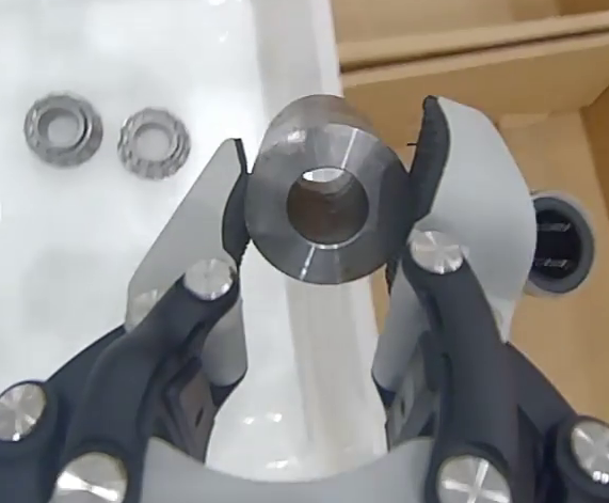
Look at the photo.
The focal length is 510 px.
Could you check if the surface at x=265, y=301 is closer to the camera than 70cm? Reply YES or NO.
YES
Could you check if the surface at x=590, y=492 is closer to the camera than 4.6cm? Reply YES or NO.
NO
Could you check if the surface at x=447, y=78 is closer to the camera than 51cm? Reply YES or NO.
YES
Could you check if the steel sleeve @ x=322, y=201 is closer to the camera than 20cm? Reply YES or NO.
YES
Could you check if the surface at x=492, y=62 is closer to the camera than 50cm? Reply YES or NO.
YES
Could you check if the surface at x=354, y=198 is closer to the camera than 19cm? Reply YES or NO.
YES
